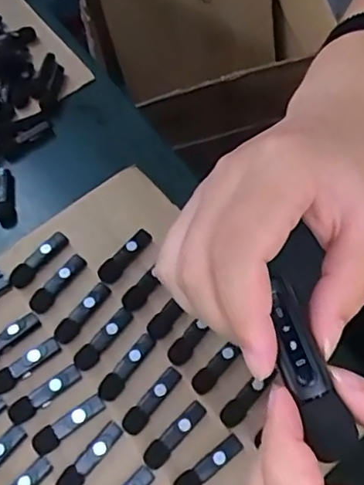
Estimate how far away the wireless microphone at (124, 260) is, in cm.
55.7
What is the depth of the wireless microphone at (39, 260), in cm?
54.7
